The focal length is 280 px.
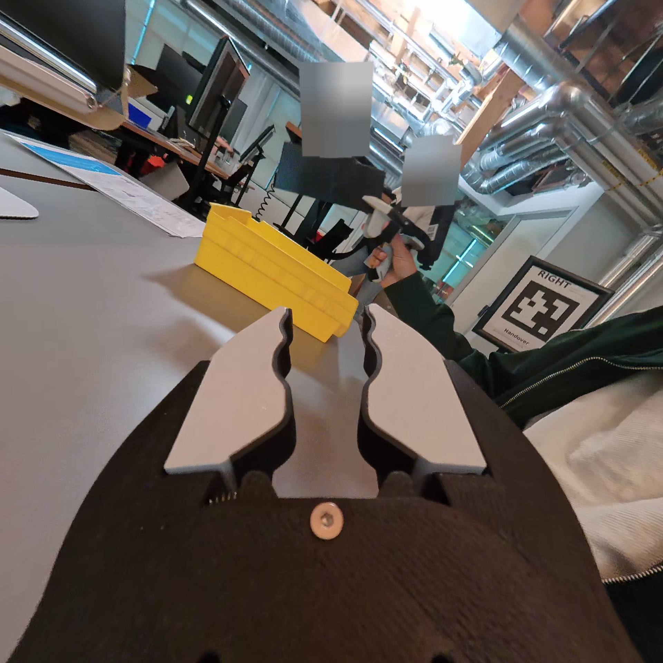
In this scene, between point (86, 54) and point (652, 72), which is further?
point (652, 72)

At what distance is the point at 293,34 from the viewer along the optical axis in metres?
4.168

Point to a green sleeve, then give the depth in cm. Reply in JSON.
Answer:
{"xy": [538, 362], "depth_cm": 41.7}

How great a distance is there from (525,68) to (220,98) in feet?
7.908

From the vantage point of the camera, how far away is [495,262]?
3674 mm

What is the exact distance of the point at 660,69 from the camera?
2088 mm

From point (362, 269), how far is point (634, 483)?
224.2cm

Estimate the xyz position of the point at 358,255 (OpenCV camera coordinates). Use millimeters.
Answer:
(217, -612, 2225)

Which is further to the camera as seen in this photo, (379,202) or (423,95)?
(423,95)

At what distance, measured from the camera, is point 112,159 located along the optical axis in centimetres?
366.0

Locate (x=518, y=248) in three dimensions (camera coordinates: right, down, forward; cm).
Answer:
(229.1, -101.2, 340.2)

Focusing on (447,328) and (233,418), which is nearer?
(233,418)

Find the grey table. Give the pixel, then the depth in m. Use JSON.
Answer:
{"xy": [89, 305], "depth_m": 0.248}

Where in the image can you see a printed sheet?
(136, 194)

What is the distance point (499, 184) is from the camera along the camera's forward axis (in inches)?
138.23

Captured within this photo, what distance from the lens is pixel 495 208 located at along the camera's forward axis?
160.30 inches

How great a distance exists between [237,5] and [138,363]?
637.9cm

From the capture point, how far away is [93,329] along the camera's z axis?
228 mm

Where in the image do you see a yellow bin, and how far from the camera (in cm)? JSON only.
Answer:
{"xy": [272, 272], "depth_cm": 45.5}

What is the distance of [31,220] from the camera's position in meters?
0.302

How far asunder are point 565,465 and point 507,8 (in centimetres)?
299.7
